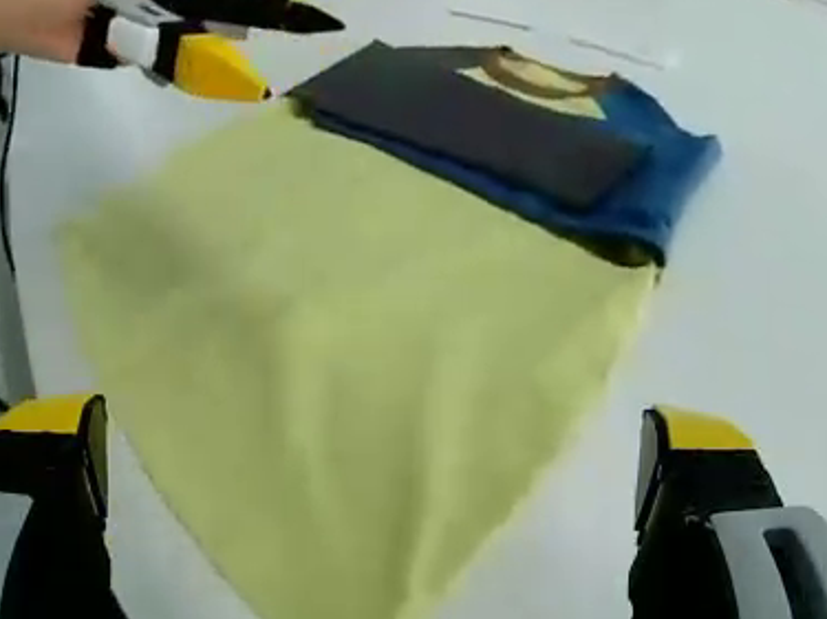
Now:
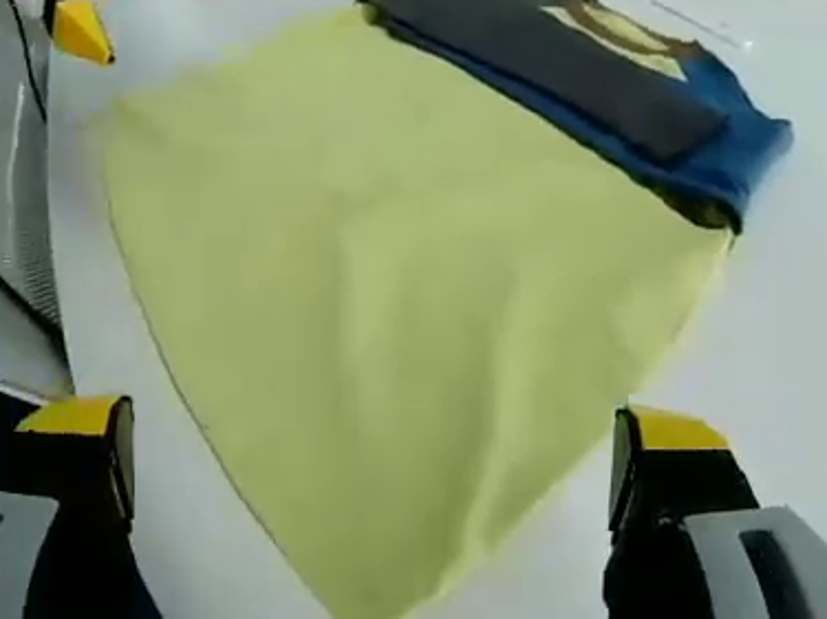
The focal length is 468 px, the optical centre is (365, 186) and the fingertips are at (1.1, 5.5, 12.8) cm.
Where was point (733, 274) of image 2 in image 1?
[659, 309]
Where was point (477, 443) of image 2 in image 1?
[414, 507]
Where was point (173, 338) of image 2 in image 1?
[141, 431]
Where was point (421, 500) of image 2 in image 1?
[369, 561]
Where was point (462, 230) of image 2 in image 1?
[388, 312]
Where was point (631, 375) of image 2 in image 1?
[559, 428]
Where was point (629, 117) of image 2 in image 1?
[546, 171]
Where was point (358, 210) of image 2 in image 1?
[294, 306]
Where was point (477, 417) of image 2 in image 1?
[412, 484]
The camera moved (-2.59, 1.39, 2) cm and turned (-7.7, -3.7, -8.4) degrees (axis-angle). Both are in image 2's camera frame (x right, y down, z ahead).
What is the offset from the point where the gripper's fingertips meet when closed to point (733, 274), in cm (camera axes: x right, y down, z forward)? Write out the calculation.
Match in image 1: (659, 309)
Lens distortion: too large to triangulate
Depth by eye ≈ 16.7 cm
Right of the camera ≈ 17.3 cm
Down from the camera ≈ 4.1 cm
Offset = (right, down, depth) − fingertips = (17.3, 4.1, 16.7) − (1.1, 5.5, 12.8) = (16.2, -1.4, 3.9) cm
Between the fingers? no
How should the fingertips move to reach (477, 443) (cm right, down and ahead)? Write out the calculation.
Match in image 1: (414, 507)
Lens distortion: too large to triangulate
Depth by eye ≈ 14.0 cm
Right of the camera ≈ 3.9 cm
Down from the camera ≈ 8.9 cm
Offset = (right, down, depth) − fingertips = (3.9, 8.9, 14.0) − (1.1, 5.5, 12.8) = (2.8, 3.4, 1.2) cm
Between the fingers? no
